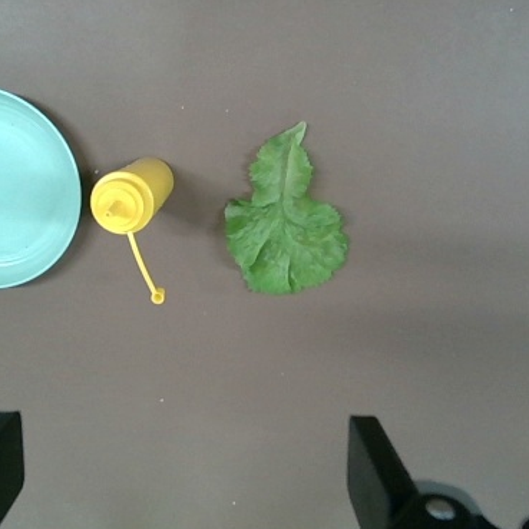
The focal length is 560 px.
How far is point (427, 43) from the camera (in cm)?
51.4
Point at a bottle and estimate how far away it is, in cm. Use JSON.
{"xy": [132, 197], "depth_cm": 40.1}
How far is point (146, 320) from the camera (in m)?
0.583
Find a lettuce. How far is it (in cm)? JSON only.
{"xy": [286, 220], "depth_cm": 54.5}
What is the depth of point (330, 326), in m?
0.580
